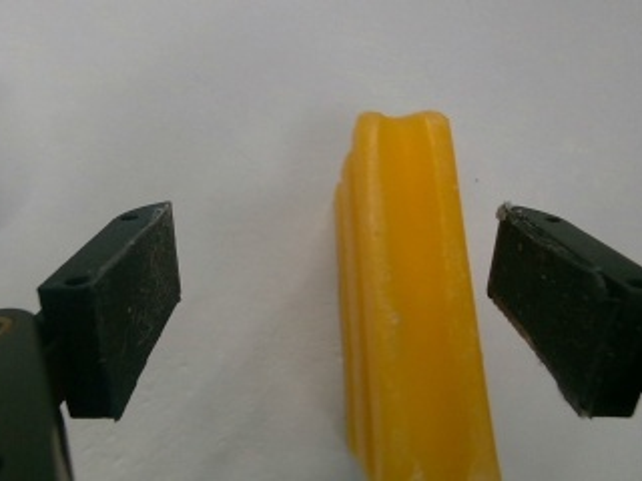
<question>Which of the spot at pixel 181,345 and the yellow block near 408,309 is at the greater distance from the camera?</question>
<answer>spot at pixel 181,345</answer>
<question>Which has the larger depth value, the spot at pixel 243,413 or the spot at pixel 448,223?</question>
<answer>spot at pixel 243,413</answer>
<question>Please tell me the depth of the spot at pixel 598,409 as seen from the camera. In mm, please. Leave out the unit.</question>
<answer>77</answer>
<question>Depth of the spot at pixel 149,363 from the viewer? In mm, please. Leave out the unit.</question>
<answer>173</answer>
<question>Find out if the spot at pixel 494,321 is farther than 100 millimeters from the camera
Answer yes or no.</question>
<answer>yes</answer>
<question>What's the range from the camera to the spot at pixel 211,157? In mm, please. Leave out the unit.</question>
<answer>200</answer>
